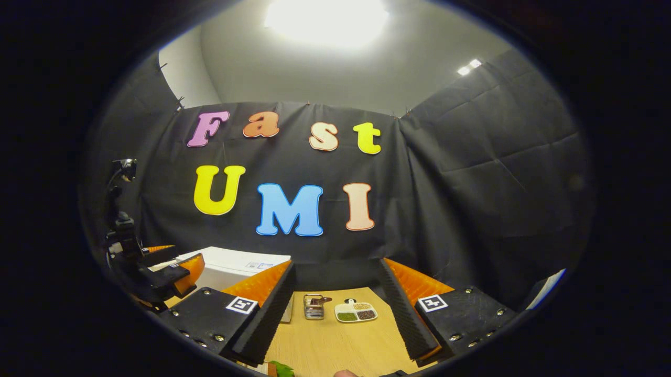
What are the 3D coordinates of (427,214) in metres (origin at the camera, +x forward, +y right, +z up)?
(0.813, 0.489, -0.137)

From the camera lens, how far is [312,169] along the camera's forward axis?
918 millimetres

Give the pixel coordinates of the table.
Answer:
(335, 345)

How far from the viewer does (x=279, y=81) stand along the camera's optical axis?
1654 millimetres

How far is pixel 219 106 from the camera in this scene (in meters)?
0.843

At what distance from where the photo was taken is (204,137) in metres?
0.774

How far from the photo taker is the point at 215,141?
0.800 metres

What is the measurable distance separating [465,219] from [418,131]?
0.685m

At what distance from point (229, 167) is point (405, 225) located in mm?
1080

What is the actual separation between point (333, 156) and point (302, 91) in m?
1.595

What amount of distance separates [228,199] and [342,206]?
62.4 centimetres

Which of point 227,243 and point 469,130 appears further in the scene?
point 227,243

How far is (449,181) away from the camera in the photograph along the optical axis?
2.310 ft

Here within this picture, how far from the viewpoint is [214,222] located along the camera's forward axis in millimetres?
700

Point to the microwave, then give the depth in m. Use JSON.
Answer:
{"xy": [230, 269], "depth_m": 0.414}

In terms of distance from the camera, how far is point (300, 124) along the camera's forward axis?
97.7cm

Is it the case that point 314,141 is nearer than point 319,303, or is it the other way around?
point 319,303

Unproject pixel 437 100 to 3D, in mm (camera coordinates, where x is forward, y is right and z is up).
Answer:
(730, 597, 624)

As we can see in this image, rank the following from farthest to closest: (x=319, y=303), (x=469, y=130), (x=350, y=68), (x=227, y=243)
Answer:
(x=350, y=68)
(x=227, y=243)
(x=469, y=130)
(x=319, y=303)
